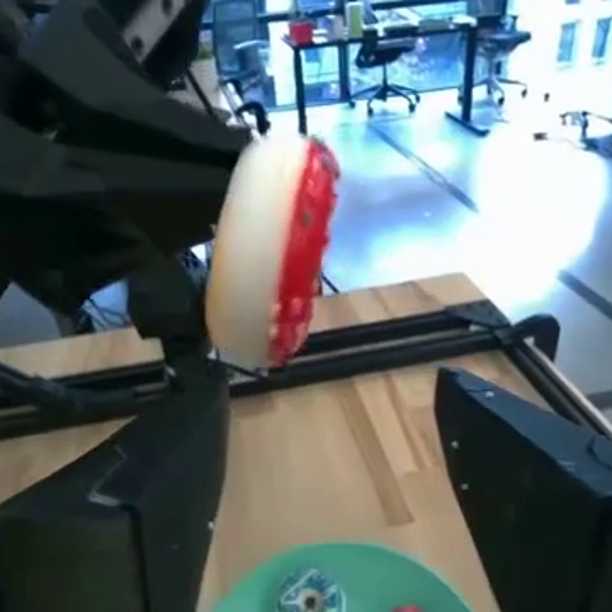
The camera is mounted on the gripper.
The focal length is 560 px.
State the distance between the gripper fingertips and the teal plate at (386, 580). 352 mm.
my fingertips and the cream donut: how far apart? 42 mm.
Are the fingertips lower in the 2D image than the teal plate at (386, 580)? No.
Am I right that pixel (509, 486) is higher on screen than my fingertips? No.
